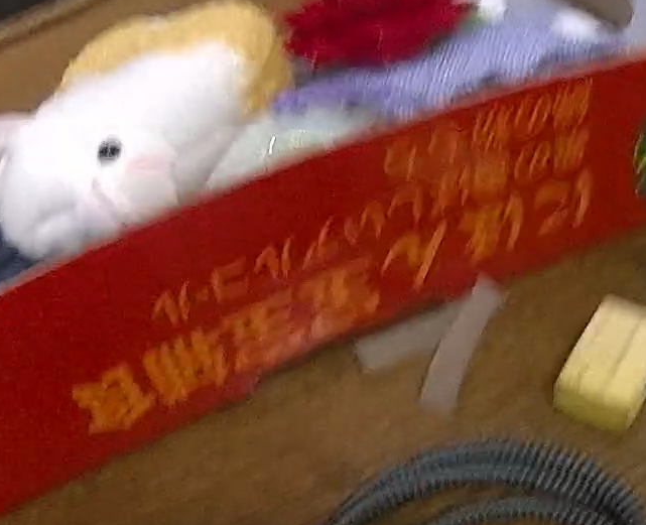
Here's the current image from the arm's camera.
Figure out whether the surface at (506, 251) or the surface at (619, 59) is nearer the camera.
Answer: In the comparison between the surface at (619, 59) and the surface at (506, 251), the closer to the camera is the surface at (619, 59).
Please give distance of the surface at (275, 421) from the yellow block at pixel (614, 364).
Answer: The direct distance between the surface at (275, 421) and the yellow block at pixel (614, 364) works out to 92 millimetres.
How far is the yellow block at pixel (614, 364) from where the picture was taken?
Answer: From the look of it, the yellow block at pixel (614, 364) is 179 millimetres from the camera.
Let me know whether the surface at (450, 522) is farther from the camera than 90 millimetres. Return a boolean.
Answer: True
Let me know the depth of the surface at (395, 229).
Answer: The range from the camera to the surface at (395, 229) is 193 millimetres.
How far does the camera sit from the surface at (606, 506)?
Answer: The distance from the camera to the surface at (606, 506) comes out to 155 millimetres.
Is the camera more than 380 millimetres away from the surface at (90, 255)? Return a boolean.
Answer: False
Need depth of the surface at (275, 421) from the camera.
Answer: Measured from the camera, the surface at (275, 421) is 204 millimetres away.
